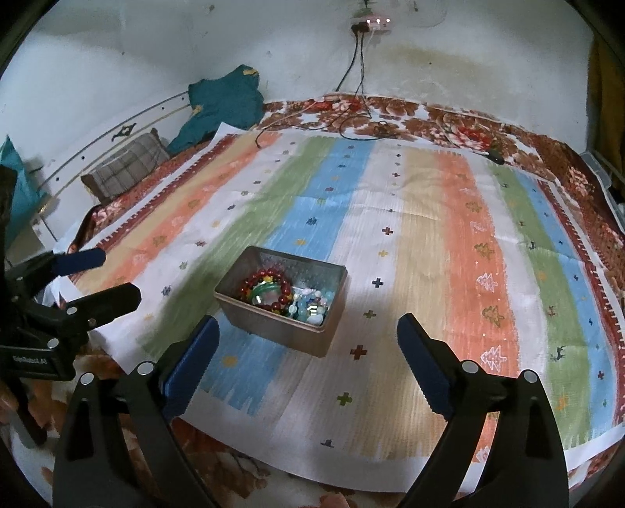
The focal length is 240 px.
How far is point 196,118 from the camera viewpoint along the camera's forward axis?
2.835 feet

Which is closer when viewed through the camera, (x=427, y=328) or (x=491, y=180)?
(x=427, y=328)

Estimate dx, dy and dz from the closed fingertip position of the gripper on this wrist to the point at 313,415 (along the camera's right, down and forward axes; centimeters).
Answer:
(0.0, 13.1, 8.1)

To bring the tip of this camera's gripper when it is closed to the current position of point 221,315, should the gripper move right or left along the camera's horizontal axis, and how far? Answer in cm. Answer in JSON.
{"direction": "left", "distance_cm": 13.0}

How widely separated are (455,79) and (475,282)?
94.9cm

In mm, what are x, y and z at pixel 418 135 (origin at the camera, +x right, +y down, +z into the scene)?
(385, -437, 733)

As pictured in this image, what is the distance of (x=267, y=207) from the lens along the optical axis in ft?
1.634

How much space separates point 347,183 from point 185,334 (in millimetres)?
452

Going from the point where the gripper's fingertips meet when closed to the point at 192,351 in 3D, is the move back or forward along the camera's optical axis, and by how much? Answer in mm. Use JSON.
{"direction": "back", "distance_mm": 46}

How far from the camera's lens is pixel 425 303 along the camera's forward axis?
12.01 inches

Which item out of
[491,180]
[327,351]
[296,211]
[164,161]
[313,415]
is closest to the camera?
[313,415]

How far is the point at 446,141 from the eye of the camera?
2.280 feet

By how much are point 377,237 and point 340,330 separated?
0.189m

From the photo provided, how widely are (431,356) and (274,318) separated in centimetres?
19.1

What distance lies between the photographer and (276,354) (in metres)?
0.274

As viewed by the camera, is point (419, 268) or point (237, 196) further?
point (237, 196)

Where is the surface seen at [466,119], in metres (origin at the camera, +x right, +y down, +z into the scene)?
(0.645, -0.569, 0.732)

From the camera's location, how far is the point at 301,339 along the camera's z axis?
254mm

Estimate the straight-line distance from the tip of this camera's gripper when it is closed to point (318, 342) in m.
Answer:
0.130

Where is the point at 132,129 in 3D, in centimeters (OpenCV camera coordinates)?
(-83.4, -58.3, 76.7)

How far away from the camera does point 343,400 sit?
222 mm

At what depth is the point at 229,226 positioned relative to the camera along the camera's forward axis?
46.4cm

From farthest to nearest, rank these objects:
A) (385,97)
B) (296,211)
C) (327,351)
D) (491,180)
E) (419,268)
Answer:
(385,97) → (491,180) → (296,211) → (419,268) → (327,351)

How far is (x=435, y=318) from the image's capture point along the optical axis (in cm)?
28.8

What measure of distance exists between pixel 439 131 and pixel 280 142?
59.7 centimetres

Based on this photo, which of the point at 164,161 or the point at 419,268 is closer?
the point at 419,268

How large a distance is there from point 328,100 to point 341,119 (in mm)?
203
